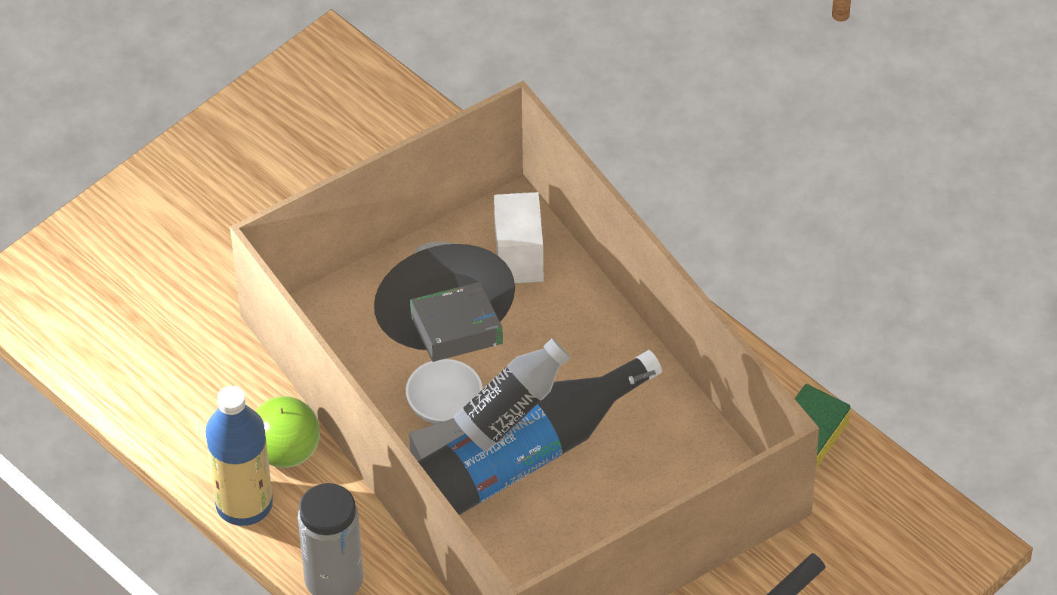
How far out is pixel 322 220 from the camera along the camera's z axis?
4455 mm

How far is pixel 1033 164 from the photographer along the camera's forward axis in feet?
19.056

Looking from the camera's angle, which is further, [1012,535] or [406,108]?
[406,108]

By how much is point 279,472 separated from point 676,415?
46.2cm

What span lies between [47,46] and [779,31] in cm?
114.5

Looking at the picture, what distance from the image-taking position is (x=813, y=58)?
19.494 ft

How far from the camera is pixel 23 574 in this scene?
14.244 ft

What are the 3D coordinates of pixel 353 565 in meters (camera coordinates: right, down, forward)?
(-0.193, 0.297, 4.222)

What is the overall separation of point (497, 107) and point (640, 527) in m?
0.624

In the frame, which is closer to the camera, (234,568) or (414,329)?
(414,329)

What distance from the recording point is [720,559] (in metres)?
4.279

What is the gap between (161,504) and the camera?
5.449 metres

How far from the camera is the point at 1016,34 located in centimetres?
596.7

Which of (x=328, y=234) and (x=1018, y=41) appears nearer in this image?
(x=328, y=234)

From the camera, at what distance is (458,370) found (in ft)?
14.527

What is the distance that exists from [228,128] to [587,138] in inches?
49.37

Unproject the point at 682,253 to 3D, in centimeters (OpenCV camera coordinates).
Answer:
(23.0, -6.6, 571.3)
